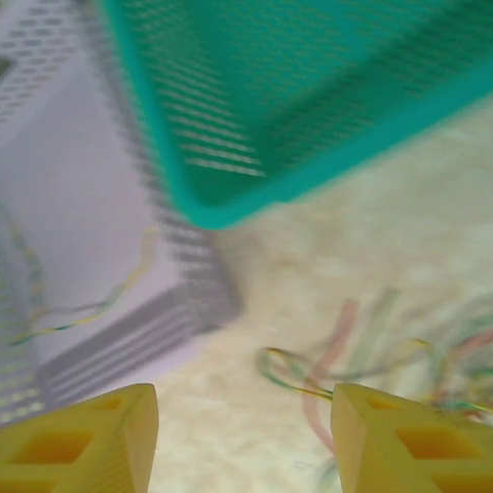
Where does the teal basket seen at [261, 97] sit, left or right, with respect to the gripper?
right
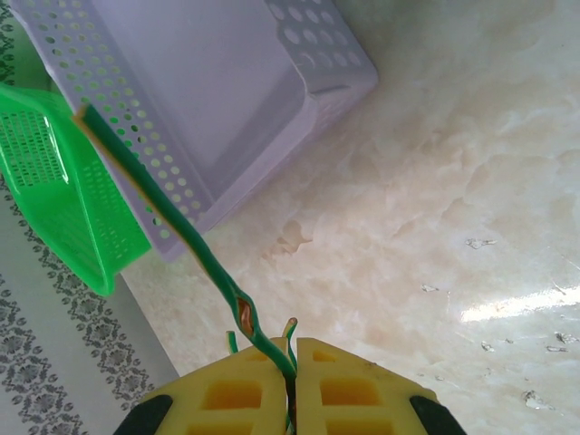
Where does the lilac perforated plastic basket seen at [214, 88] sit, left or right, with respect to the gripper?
left
